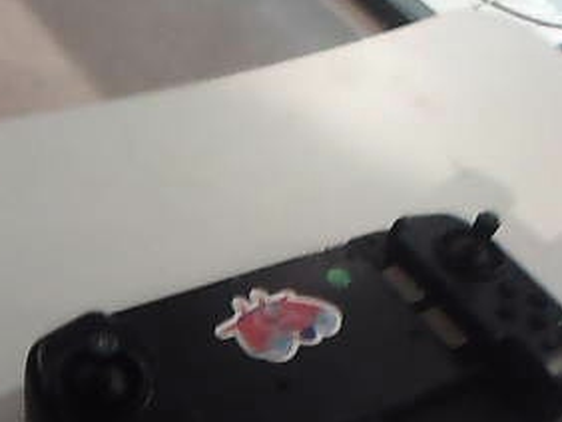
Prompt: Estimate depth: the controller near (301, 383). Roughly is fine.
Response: Around 32 cm.

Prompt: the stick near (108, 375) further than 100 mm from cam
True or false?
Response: True.

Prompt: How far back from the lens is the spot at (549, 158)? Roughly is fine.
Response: Around 52 cm.

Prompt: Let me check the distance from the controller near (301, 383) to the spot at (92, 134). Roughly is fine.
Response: Around 18 cm.

